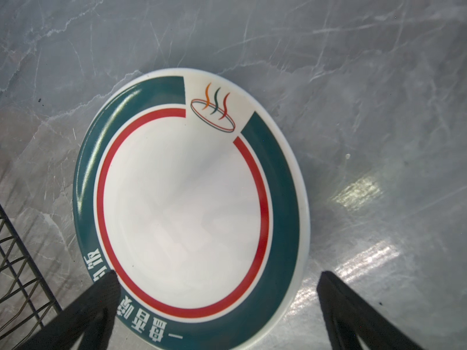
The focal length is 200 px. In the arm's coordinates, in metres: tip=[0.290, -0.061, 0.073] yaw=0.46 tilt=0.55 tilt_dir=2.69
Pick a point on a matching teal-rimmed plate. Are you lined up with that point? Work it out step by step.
Matching teal-rimmed plate: at (190, 203)
Spot straight below the gripper: (243, 242)
Gap right in the image ≈ -0.043 m
Gap up in the image ≈ 0.024 m
Image right, in the arm's axes = (cos(yaw), sin(yaw)) = (cos(0.46), sin(0.46)) = (0.896, 0.444)
Image up, in the arm's axes = (-sin(yaw), cos(yaw)) = (-0.444, 0.896)
Move = gap right × image right + gap up × image up = -0.043 × (0.896, 0.444) + 0.024 × (-0.444, 0.896) = (-0.049, 0.002) m
New position = tip + move = (0.290, -0.061) + (-0.049, 0.002) = (0.241, -0.059) m
Length of the move = √((-0.049)² + 0.002²) = 0.049 m
Lined up (within 0.02 m)? 0.049 ≥ 0.02, so no
